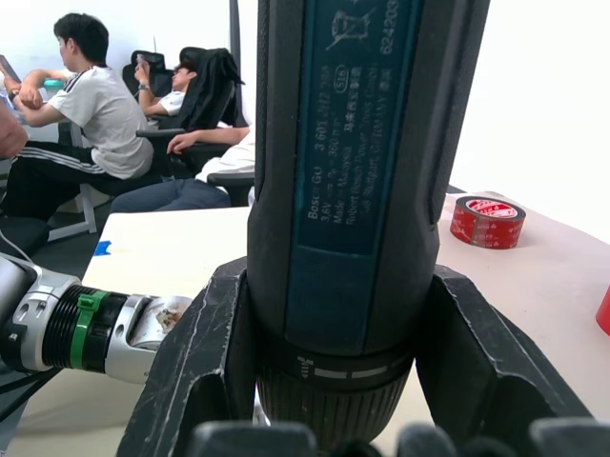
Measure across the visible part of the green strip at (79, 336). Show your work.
Physical size ≈ 4.7 cm
Edge pixels: (70, 363), (94, 293)
Size in pixels = sqrt((94 - 70)^2 + (363 - 293)^2) = 74 px
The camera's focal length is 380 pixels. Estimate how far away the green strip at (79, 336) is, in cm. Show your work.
Distance from the camera = focal length * physical size / size in pixels = 380 * 4.7 / 74 = 24.1 cm
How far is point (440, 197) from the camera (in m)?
0.063
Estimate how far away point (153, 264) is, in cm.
48.3
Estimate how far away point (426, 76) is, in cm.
5.4
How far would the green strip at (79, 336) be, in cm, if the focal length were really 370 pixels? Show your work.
Distance from the camera = focal length * physical size / size in pixels = 370 * 4.7 / 74 = 23.5 cm
